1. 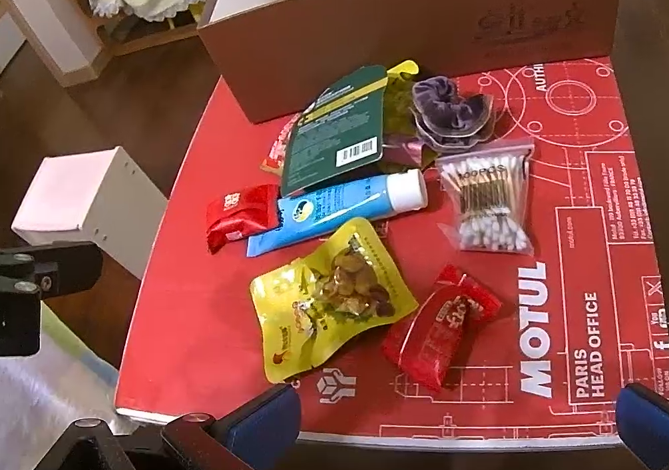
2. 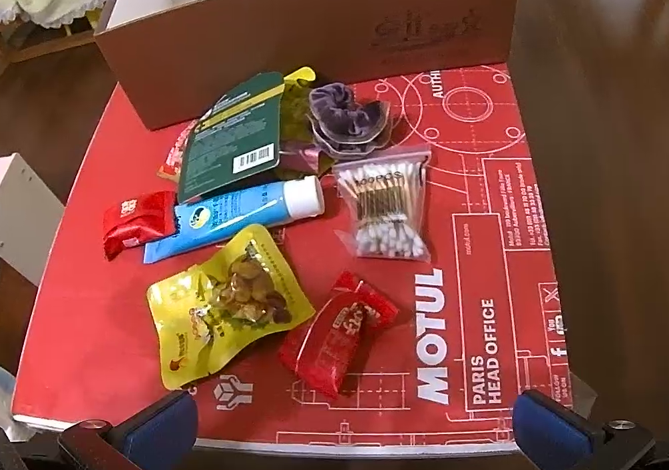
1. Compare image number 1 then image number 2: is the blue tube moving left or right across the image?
left
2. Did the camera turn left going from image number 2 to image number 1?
yes
